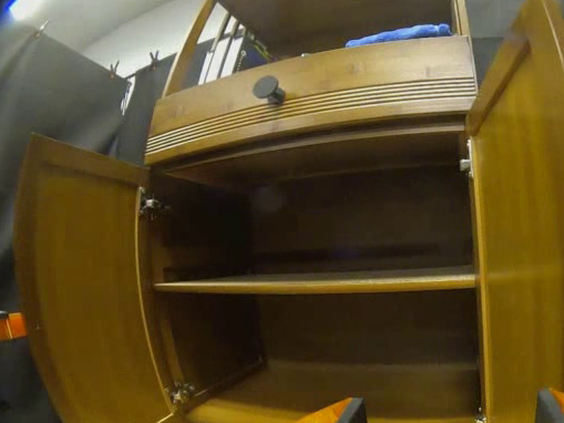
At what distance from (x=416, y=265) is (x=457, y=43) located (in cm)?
48.3

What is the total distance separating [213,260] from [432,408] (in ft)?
1.724

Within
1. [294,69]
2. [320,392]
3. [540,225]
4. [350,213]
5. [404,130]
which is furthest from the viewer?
[350,213]

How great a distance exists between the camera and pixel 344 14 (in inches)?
32.96

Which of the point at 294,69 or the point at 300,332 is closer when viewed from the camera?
the point at 294,69

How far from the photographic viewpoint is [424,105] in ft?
1.339

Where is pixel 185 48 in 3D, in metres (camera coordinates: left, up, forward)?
(0.254, 0.392, 0.690)

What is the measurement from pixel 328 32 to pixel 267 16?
0.197 meters

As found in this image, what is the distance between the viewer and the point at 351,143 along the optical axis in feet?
1.595

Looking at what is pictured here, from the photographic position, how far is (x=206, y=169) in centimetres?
62.0

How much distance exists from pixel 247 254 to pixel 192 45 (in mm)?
556

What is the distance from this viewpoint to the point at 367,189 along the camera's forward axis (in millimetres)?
738

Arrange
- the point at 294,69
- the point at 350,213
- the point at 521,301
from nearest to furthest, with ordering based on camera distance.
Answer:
the point at 521,301 < the point at 294,69 < the point at 350,213

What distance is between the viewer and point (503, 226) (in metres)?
0.261

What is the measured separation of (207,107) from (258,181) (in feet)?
0.716

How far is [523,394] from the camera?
0.645 ft

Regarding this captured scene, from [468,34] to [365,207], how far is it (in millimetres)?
442

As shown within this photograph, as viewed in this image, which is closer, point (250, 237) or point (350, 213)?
point (350, 213)

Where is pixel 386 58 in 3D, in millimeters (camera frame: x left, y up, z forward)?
(-125, 253, 456)

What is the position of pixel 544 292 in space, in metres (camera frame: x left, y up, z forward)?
(-0.154, -0.055, 0.164)

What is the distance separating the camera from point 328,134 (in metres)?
0.481

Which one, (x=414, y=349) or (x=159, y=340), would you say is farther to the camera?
(x=414, y=349)

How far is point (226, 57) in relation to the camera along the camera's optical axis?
0.702 metres
